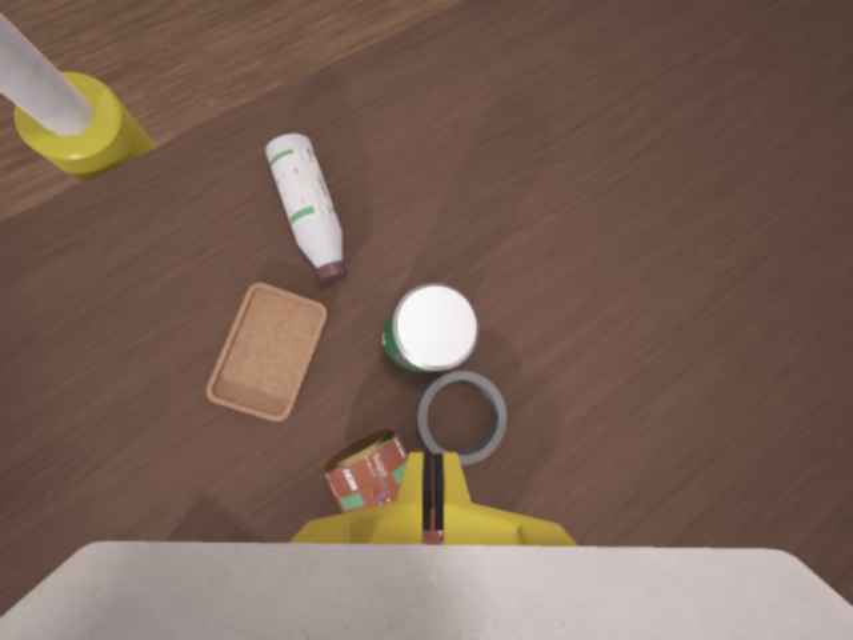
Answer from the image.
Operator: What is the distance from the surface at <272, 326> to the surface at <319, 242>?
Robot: 98 millimetres
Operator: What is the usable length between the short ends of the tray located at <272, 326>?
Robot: 114 millimetres
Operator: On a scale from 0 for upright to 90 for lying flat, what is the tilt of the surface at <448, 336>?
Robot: 90°
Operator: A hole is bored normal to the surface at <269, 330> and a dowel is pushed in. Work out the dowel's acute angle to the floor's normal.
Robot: 0°
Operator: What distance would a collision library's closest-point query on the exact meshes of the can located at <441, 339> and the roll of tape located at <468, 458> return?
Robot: 11 millimetres
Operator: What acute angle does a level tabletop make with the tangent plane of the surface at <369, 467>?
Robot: 4°
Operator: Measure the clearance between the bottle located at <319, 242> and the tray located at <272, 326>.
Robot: 19 millimetres
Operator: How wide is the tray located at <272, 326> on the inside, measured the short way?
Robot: 71 millimetres
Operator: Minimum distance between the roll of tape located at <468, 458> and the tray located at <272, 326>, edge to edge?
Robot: 118 millimetres
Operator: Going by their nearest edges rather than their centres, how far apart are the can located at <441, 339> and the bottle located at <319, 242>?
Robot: 59 millimetres
